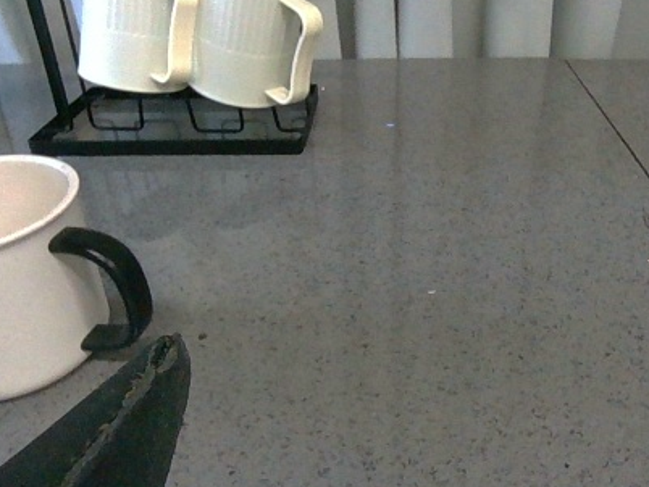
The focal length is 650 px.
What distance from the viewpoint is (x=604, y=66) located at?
26.05 inches

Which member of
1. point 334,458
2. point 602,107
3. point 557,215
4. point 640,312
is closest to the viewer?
point 334,458

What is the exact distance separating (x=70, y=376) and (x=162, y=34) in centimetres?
25.4

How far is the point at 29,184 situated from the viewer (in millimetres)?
334

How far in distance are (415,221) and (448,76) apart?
0.29 m

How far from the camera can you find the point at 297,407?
0.30 metres

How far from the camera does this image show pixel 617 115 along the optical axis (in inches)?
21.77

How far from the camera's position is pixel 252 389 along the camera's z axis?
12.18 inches

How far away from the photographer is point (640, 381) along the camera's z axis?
29.6 cm

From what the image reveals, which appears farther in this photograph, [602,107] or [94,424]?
[602,107]

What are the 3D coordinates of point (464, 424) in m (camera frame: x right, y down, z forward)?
(0.062, 0.080, 0.283)

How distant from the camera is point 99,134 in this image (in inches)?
22.33

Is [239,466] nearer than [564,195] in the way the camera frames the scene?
Yes

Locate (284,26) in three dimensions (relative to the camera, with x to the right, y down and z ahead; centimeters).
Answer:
(-2.7, -15.1, 44.3)

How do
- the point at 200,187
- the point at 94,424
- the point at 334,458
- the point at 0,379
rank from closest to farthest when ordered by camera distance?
the point at 94,424, the point at 334,458, the point at 0,379, the point at 200,187

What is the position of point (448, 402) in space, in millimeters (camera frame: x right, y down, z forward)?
(57, 72, 294)

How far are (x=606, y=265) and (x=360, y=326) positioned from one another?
15.4 cm

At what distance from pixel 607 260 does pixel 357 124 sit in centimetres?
26.1

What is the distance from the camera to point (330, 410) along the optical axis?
0.971ft

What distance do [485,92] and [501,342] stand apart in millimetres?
360

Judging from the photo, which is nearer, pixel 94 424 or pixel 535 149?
pixel 94 424

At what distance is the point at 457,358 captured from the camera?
1.039 feet
